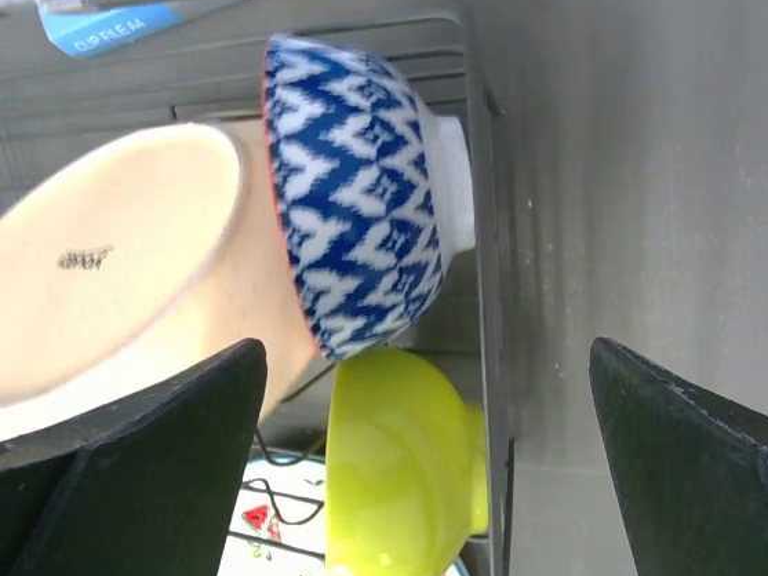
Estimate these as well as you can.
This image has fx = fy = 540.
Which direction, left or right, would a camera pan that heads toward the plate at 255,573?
left
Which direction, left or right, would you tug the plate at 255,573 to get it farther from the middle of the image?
left
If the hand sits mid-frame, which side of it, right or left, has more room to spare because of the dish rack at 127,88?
right
